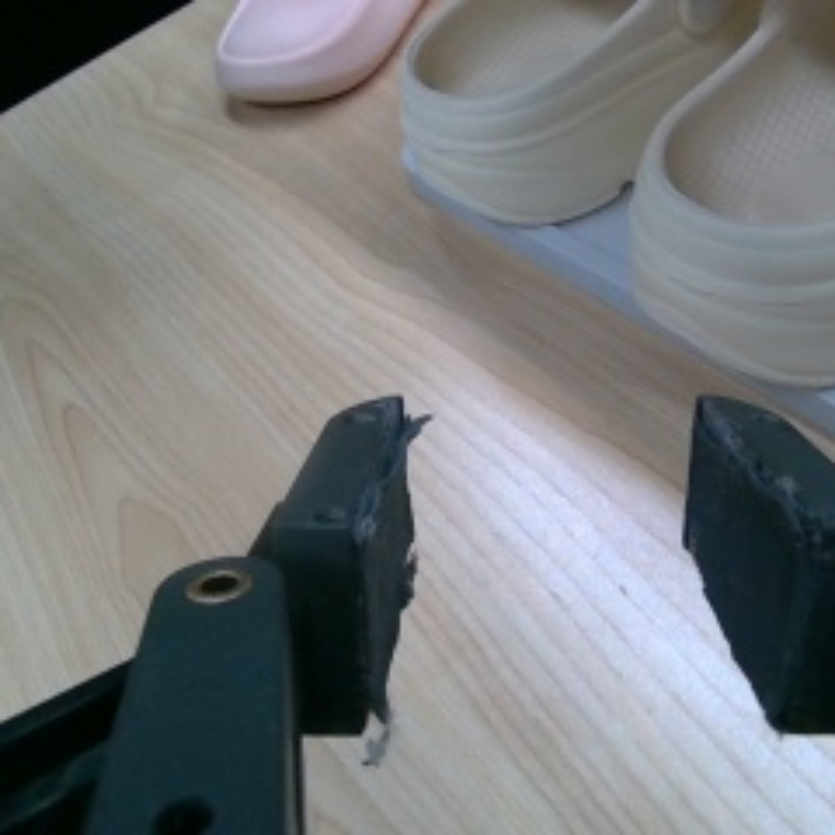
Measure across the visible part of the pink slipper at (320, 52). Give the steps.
Actual span ≈ 8.2 cm
Endpoints: (217, 52), (387, 52)
Apparent span = 387 − 217 = 170 px
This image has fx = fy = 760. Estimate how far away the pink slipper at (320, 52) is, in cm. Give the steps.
Distance = focal length × actual span ÷ apparent span = 760 × 8.2 ÷ 170 = 36.7 cm
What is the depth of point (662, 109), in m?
0.255
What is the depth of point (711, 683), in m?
0.182
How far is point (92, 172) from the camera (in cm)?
38.2
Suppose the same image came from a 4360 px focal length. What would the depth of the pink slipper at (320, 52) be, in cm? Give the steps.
Distance = focal length × actual span ÷ apparent span = 4360 × 8.2 ÷ 170 = 210.3 cm
